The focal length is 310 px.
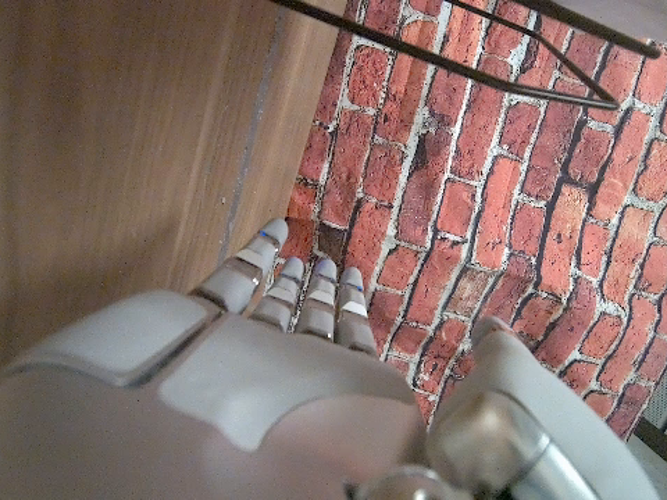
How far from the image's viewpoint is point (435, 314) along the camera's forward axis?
1.921 ft

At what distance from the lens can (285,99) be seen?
35.9cm

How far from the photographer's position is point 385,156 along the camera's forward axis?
532mm

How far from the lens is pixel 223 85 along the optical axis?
21.9cm

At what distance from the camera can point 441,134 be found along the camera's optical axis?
0.518 m

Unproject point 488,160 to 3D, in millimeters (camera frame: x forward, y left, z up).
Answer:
(527, -271, 144)

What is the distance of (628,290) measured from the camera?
0.545m

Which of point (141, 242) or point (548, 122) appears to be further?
point (548, 122)

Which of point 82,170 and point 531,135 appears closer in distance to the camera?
point 82,170

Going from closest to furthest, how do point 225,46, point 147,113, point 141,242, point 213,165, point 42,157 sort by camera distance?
point 42,157 → point 147,113 → point 141,242 → point 225,46 → point 213,165

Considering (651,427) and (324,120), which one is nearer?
(324,120)

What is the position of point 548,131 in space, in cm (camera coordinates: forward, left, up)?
(52.4, -37.7, 19.2)

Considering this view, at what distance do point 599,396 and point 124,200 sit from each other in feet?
2.708

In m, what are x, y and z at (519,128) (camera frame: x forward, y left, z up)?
(0.524, -0.324, 0.195)

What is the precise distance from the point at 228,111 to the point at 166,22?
0.086m

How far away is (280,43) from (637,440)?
1774mm

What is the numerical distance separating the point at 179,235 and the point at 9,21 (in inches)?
5.50

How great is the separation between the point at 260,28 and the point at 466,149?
395 mm

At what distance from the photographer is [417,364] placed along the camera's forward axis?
2.103 feet

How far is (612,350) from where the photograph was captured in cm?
55.8

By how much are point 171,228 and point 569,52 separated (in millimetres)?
649

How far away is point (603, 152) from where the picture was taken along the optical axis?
520 millimetres

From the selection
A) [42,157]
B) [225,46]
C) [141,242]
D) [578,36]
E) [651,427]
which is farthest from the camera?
[651,427]
